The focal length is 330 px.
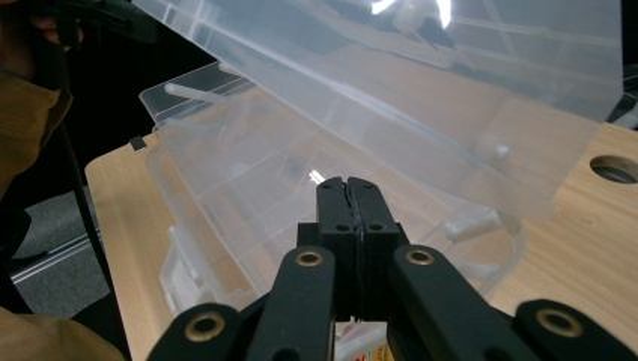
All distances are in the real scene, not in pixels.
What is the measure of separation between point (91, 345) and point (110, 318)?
0.227 feet

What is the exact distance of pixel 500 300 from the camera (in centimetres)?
27.9

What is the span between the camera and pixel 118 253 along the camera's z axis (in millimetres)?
383

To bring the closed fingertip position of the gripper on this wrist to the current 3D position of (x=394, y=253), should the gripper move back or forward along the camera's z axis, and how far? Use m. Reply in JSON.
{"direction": "back", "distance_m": 0.040}

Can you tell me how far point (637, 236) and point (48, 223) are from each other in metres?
1.841

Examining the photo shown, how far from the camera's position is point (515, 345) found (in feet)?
0.156

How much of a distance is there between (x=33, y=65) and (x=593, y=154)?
618 millimetres

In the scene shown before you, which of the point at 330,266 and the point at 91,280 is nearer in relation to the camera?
the point at 330,266

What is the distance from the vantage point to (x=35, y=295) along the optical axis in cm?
107.7

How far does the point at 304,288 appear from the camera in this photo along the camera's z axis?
0.061 m

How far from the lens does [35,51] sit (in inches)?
12.34

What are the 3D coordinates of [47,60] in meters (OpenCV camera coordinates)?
(-0.268, -0.118, 0.321)

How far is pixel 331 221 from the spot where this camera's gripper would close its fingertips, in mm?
30

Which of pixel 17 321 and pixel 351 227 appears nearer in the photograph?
pixel 351 227

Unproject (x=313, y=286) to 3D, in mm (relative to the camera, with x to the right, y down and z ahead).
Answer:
(-1, 20, 62)

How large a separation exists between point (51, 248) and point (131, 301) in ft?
3.991

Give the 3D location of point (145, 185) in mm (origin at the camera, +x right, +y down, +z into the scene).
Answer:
(-251, 8, 471)

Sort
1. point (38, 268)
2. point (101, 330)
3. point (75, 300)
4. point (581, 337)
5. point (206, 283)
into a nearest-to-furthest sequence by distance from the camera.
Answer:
point (581, 337), point (206, 283), point (101, 330), point (75, 300), point (38, 268)

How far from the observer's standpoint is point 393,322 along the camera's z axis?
76mm

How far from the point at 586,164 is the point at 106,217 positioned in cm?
60.1

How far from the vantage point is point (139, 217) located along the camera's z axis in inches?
16.68

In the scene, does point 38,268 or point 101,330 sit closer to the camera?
point 101,330

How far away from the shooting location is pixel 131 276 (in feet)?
1.171

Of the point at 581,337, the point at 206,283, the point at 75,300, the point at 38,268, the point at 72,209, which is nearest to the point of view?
the point at 581,337

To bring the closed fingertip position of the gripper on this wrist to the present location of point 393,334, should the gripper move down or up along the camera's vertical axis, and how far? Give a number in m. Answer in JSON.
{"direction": "down", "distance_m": 0.029}

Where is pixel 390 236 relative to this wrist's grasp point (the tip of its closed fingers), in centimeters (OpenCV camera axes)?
(0.8, 0.7, -3.5)

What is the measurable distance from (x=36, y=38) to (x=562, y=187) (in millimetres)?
557
